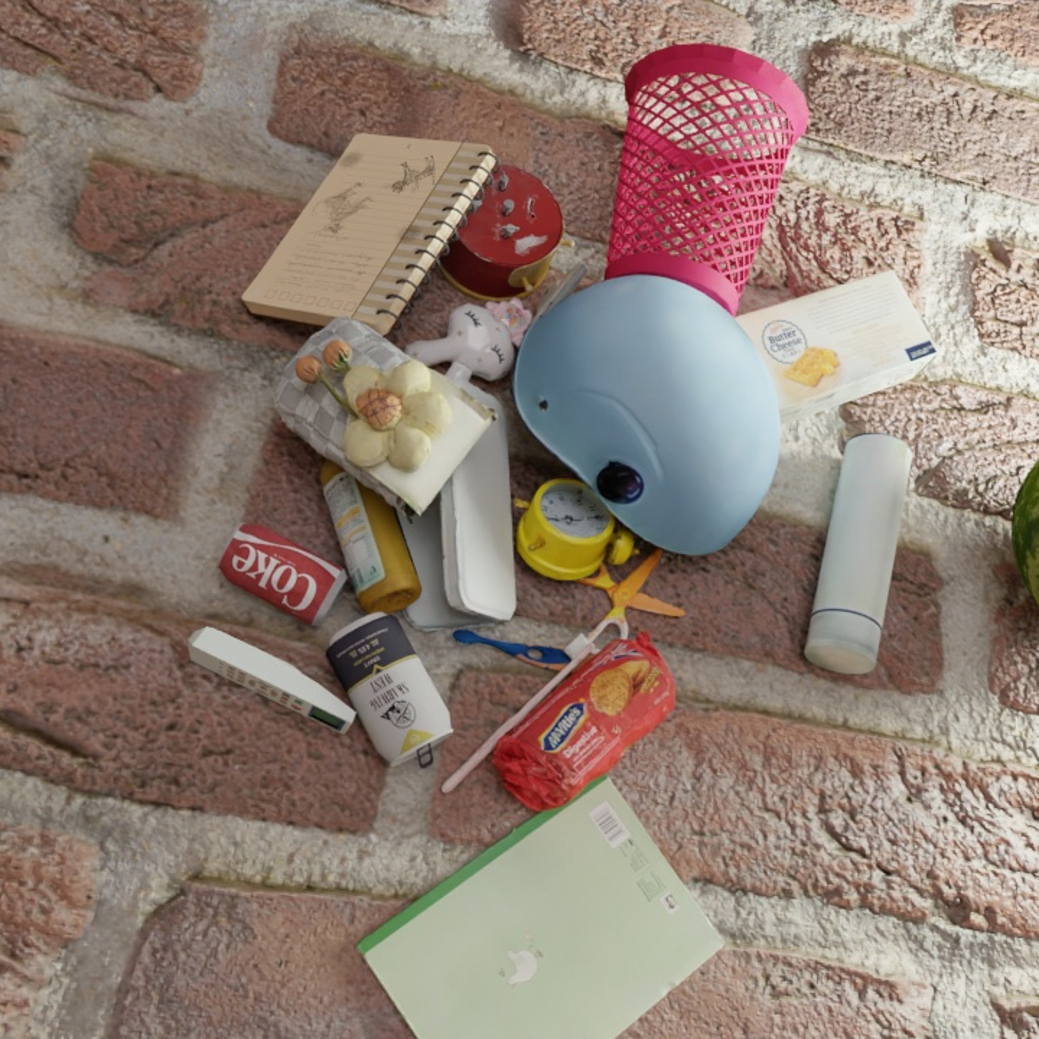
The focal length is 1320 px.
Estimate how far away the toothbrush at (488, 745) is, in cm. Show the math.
Edges: (590, 638), (440, 789)
True size across the line of sight ≈ 17.9 cm
Size in the image = √((590 - 440)² + (789 - 638)²) = 213 px
Depth = focal length × true size / size in the image = 1320 × 17.9 / 213 = 110.9 cm
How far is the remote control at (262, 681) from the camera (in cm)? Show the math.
Edges: (189, 637), (354, 717)
True size across the line of sight ≈ 14.7 cm
Size in the image = √((354 - 189)² + (717 - 637)²) = 183 px
Depth = focal length × true size / size in the image = 1320 × 14.7 / 183 = 106.0 cm
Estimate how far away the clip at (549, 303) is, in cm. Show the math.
Edges: (586, 266), (513, 340)
True size across the line of sight ≈ 9.9 cm
Size in the image = √((586 - 513)² + (340 - 266)²) = 104 px
Depth = focal length × true size / size in the image = 1320 × 9.9 / 104 = 125.7 cm
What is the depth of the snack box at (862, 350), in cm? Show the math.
Edges: (767, 367), (921, 317)
True size across the line of sight ≈ 16.2 cm
Size in the image = √((921 - 767)² + (367 - 317)²) = 162 px
Depth = focal length × true size / size in the image = 1320 × 16.2 / 162 = 132.0 cm
